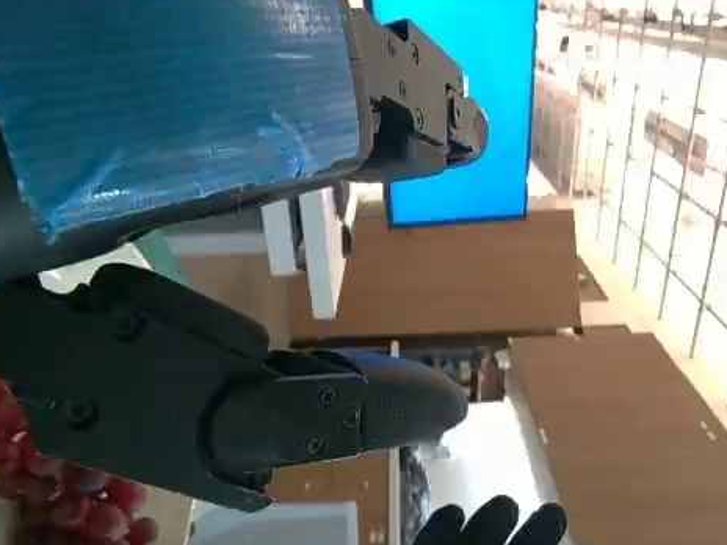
Query: camera to point (x=428, y=307) distance pls
Result: 3.90 metres
Query: When you look at this picture and think about how far things are from the camera, which would you say is nearer, point (x=289, y=334) or point (x=561, y=401)?
Result: Point (x=561, y=401)
Query: how far is point (x=494, y=174) from point (x=687, y=11) in real life
Result: 3.19 metres
Query: How far is point (x=389, y=241) from me, looking through this camera?
Result: 4.05 metres
